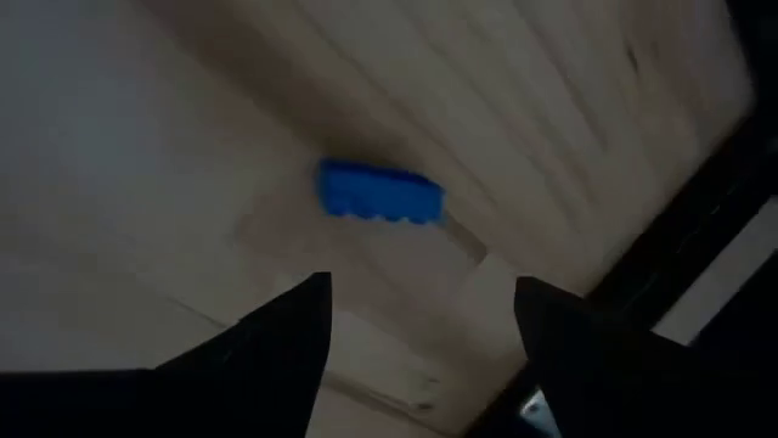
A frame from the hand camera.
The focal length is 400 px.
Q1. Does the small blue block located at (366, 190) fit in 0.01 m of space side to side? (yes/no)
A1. no

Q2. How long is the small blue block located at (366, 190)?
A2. 0.066 m

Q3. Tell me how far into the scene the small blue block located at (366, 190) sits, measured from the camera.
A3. 0.199 m

